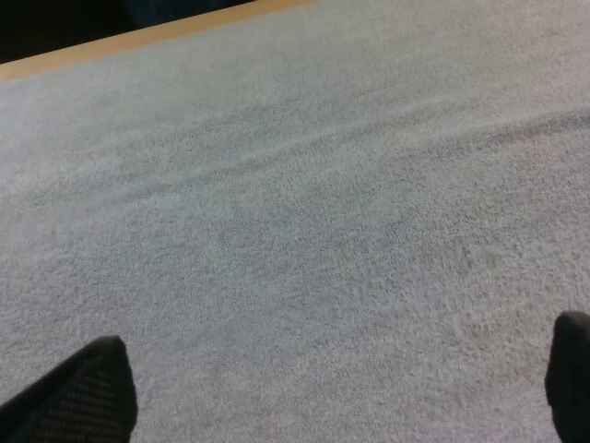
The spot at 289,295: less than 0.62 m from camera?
Yes
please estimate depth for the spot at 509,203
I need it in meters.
0.416
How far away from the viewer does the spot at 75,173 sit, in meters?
0.500
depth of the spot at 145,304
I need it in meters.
0.391
